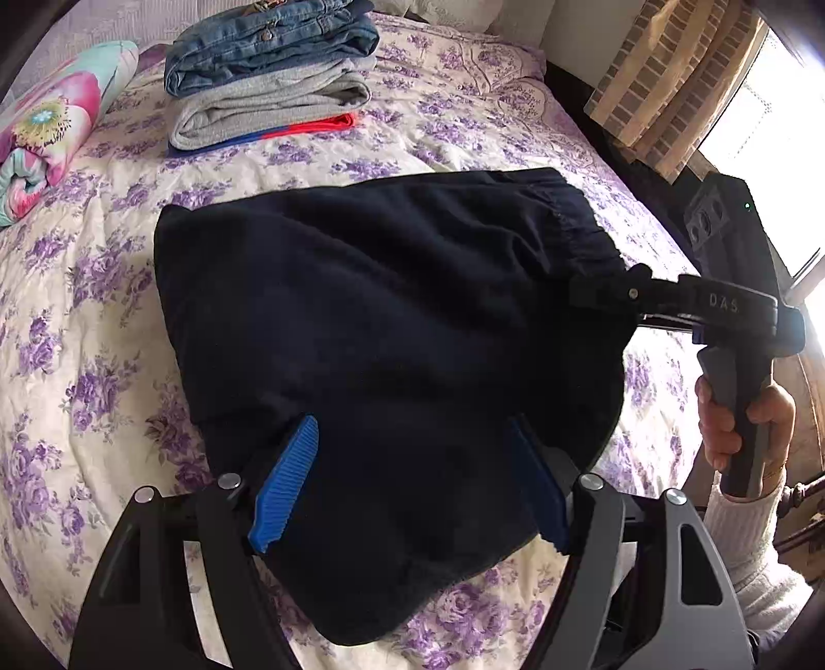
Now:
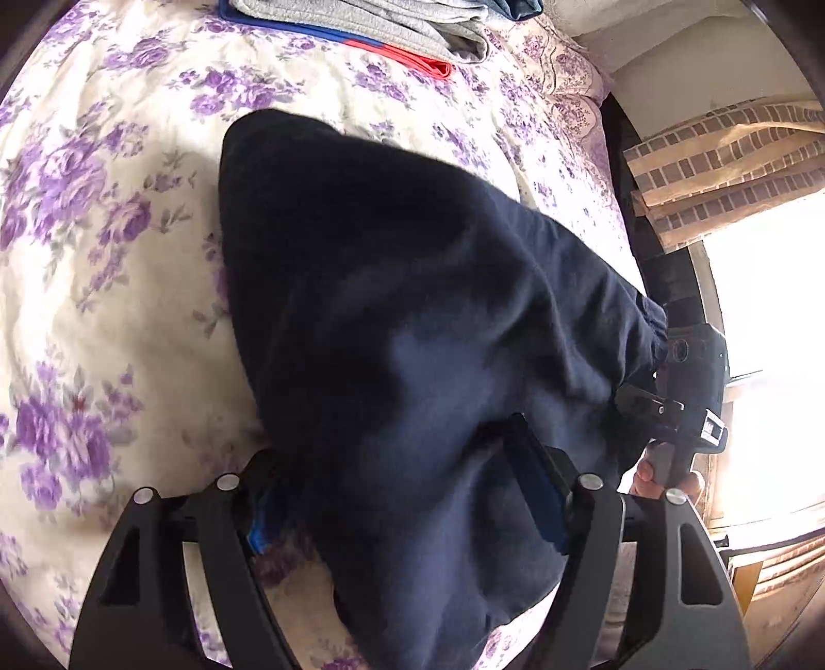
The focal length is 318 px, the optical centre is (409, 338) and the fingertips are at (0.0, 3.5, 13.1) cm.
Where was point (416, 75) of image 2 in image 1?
[320, 136]
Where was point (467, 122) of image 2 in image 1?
[372, 149]
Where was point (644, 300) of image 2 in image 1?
[543, 190]
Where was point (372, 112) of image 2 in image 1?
[280, 178]
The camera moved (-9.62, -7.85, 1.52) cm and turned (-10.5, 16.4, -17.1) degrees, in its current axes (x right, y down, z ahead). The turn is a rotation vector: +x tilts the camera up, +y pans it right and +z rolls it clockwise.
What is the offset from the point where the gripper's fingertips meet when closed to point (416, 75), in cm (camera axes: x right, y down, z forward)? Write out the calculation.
In image 1: (320, 136)
Lens distortion: too large to triangulate
Depth by eye ≈ 19.3 cm
Right of the camera ≈ 0.5 cm
Down from the camera ≈ -21.5 cm
From the fingertips = (right, down, depth) - fingertips = (0.5, -21.5, 19.3) - (0.0, 3.5, 13.1) = (0.5, -25.0, 6.2) cm
Between the fingers? no
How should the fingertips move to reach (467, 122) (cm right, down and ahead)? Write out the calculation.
In image 1: (372, 149)
Lens distortion: too large to triangulate
Depth by eye ≈ 22.3 cm
Right of the camera ≈ 4.9 cm
Down from the camera ≈ -18.5 cm
From the fingertips = (right, down, depth) - fingertips = (4.9, -18.5, 22.3) - (0.0, 3.5, 13.1) = (4.9, -22.0, 9.2) cm
Between the fingers? no
